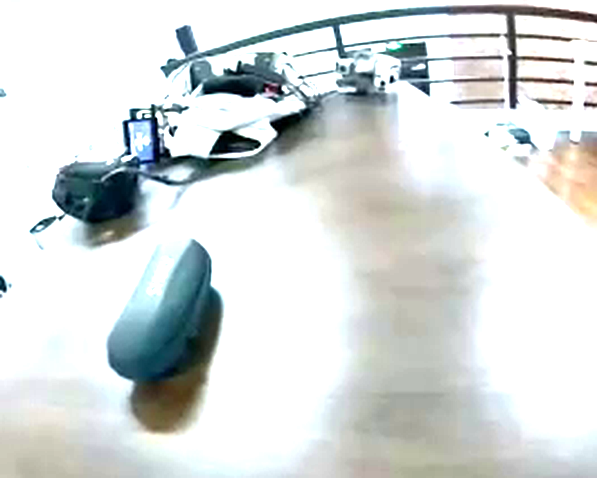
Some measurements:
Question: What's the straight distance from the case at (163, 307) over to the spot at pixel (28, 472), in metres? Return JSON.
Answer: {"estimate_m": 0.177}

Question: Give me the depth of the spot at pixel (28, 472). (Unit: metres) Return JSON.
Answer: {"estimate_m": 0.160}

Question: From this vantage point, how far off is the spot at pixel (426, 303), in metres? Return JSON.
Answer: {"estimate_m": 0.286}

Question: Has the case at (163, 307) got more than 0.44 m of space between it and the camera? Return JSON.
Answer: {"estimate": false}

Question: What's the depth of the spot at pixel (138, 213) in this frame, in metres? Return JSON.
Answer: {"estimate_m": 0.559}

